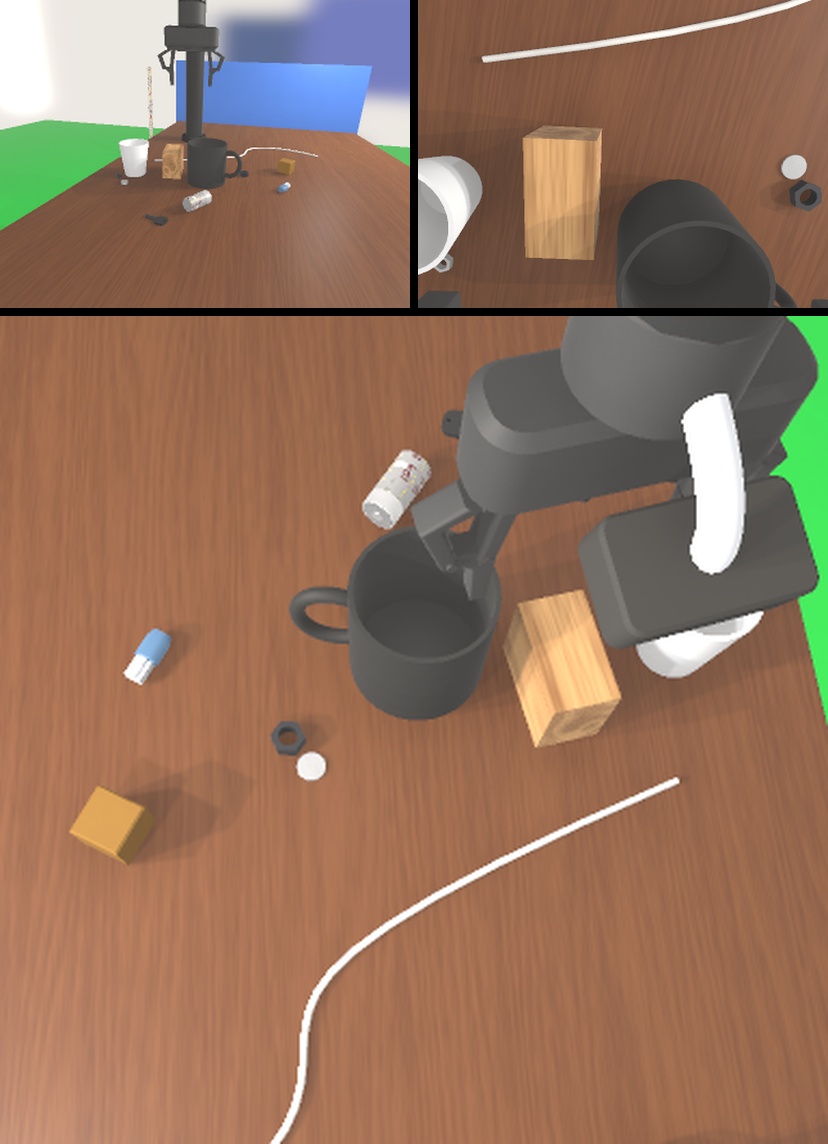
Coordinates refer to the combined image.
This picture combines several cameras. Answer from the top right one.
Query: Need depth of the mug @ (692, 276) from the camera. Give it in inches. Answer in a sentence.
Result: The mug @ (692, 276) has a depth from the camera of 12 inches.
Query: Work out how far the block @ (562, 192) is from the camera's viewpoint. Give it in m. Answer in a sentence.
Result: The range from the camera to the block @ (562, 192) is 0.23 metres.
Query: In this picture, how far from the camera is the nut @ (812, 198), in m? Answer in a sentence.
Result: Relative to the camera, the nut @ (812, 198) sits at a depth of 0.29 metres.
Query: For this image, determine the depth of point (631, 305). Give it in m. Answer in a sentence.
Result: Point (631, 305) appears at a camera distance of 0.24 metres.
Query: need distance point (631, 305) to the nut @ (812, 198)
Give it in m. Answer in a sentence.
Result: Taking depth into account, point (631, 305) and the nut @ (812, 198) are 0.16 metres apart.
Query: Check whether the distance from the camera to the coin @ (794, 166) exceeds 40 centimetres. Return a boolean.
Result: false
